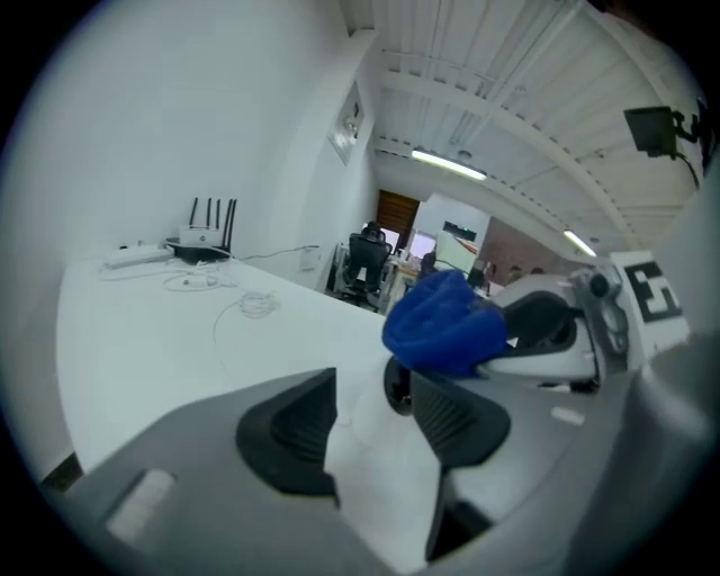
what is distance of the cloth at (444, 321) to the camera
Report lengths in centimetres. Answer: Roughly 8.3cm from the viewpoint.
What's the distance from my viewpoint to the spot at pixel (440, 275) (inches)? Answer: Roughly 4.3in from the viewpoint.
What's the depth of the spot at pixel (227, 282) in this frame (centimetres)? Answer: 38.8cm from the camera.
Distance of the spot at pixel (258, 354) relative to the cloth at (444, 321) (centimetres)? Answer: Looks like 27.2cm.
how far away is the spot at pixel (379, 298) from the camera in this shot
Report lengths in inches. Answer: The spot at pixel (379, 298) sits about 96.3in away.
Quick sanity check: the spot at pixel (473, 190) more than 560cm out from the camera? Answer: No.
